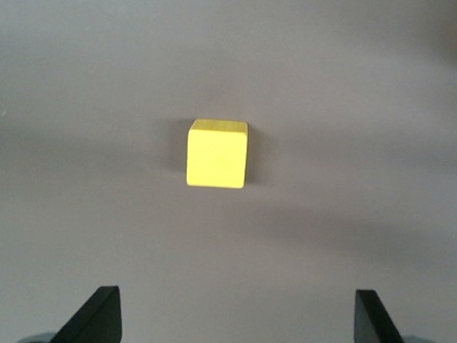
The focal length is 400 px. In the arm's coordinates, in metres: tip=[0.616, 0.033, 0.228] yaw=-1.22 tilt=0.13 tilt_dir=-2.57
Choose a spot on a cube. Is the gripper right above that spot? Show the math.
Cube: pixel (218, 154)
Spot straight below the gripper: (246, 170)
Error right in the picture ≈ -0.024 m
Error up in the picture ≈ 0.015 m
Picture right, in the arm's axes = (cos(yaw), sin(yaw)) = (cos(-1.22), sin(-1.22)) = (0.344, -0.939)
Picture up, in the arm's axes = (-sin(yaw), cos(yaw)) = (0.939, 0.344)
Move = error right * picture right + error up * picture up = -0.024 * (0.344, -0.939) + 0.015 * (0.939, 0.344) = (0.006, 0.028) m
Target = tip + move = (0.616, 0.033) + (0.006, 0.028) = (0.622, 0.061) m
Length of the move = sqrt(0.006^2 + 0.028^2) = 0.029 m
Lined up (within 0.02 m)? 0.029 >= 0.02, so no
